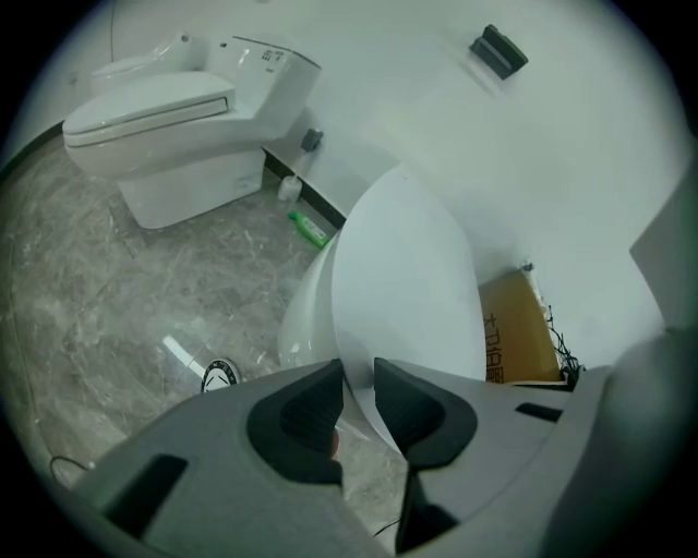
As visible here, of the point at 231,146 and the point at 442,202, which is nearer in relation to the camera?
the point at 231,146

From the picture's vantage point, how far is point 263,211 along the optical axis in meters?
0.673

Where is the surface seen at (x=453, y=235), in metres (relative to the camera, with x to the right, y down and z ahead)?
(0.292, -0.133, 0.443)

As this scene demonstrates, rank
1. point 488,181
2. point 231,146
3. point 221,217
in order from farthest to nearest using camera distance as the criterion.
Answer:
point 221,217
point 488,181
point 231,146

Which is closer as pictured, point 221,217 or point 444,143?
point 444,143

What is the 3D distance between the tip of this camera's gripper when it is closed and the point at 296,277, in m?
0.590

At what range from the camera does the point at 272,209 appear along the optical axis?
706mm

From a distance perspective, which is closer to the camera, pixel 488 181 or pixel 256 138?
pixel 256 138

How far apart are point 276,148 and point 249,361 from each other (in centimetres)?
100.0

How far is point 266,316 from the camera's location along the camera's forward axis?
517 mm

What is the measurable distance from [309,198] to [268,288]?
561mm

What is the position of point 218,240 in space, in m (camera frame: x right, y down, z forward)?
(-0.516, -0.152, 0.510)

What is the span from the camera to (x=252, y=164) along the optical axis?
1.816 ft

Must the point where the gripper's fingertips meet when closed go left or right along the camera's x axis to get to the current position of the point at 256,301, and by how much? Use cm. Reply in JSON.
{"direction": "left", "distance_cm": 34.8}

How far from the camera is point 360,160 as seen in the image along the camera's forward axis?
62.8 centimetres

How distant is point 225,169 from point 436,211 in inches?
30.00

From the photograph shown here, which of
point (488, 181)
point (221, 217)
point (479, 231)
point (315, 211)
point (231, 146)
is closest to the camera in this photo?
point (231, 146)

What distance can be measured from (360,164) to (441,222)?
0.465m

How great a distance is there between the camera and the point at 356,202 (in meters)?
0.766

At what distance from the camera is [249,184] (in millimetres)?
626

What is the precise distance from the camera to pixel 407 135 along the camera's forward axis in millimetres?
499

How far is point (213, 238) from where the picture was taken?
0.499 meters

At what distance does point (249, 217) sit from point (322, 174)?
1.320ft

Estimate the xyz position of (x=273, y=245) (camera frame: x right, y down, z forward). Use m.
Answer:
(-0.343, -0.145, 0.640)

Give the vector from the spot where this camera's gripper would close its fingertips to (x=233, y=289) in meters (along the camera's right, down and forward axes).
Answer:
(-0.420, -0.023, 0.376)

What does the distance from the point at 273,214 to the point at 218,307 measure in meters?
0.484

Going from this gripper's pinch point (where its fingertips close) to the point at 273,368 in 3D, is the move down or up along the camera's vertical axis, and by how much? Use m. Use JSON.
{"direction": "down", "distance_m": 0.231}
